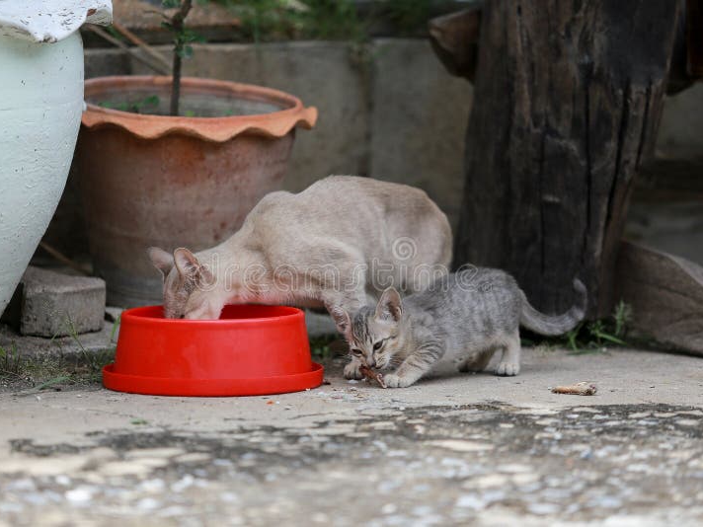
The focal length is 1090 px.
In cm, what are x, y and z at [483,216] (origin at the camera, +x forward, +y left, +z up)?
(581, -70, 25)

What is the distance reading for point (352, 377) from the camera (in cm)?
493

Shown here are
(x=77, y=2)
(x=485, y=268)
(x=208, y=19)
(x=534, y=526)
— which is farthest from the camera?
(x=208, y=19)

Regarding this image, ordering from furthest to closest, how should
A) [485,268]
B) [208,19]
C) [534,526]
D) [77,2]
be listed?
1. [208,19]
2. [485,268]
3. [77,2]
4. [534,526]

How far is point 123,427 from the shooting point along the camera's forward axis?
3.64m

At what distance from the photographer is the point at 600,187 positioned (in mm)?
5401

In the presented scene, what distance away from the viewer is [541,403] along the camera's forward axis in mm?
4217

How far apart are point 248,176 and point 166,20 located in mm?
1455

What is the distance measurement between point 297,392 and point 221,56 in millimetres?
2968

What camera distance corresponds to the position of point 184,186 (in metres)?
5.47

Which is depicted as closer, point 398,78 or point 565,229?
point 565,229

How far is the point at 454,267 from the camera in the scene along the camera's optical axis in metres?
6.08

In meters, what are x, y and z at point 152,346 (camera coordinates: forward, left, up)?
(4.37, 0.80, -0.33)

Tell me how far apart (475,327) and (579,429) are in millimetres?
1310

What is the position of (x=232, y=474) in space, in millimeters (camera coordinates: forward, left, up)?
(3130, 341, -605)

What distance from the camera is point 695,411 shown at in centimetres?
408

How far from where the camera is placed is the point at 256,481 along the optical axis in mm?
3074

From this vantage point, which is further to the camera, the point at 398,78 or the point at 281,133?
the point at 398,78

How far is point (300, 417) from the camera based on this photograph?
3897mm

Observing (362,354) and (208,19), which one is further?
(208,19)

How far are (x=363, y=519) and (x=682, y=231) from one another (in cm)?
526

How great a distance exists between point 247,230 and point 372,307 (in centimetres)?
75

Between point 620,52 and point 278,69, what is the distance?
2422 mm
